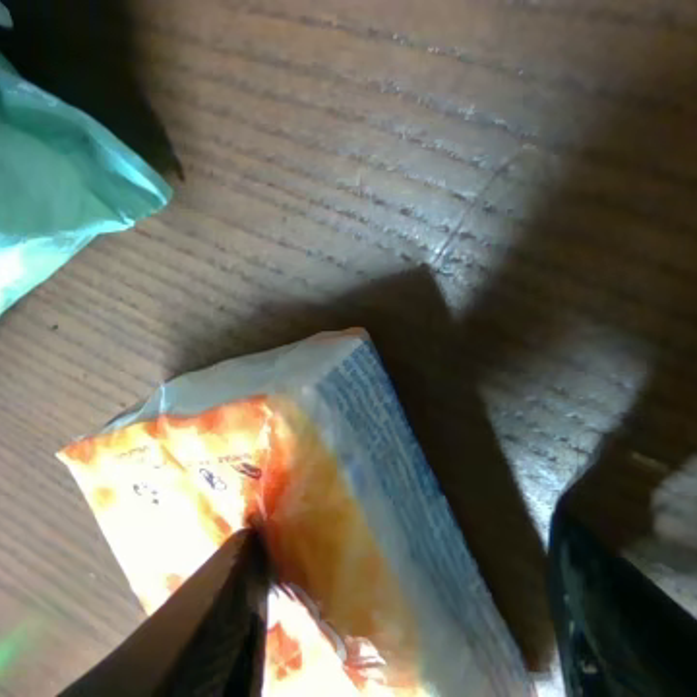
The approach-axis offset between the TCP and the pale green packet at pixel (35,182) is 0.7 inches.
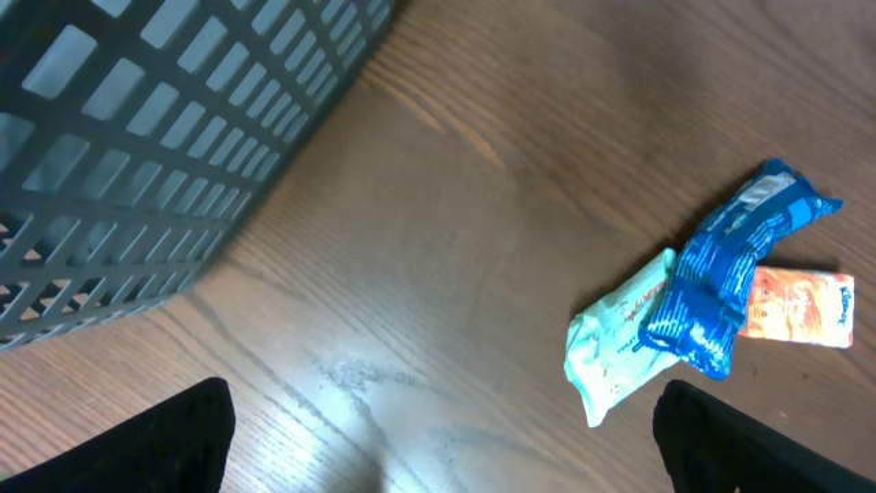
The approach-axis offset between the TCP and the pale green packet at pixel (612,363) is 7.2 inches.
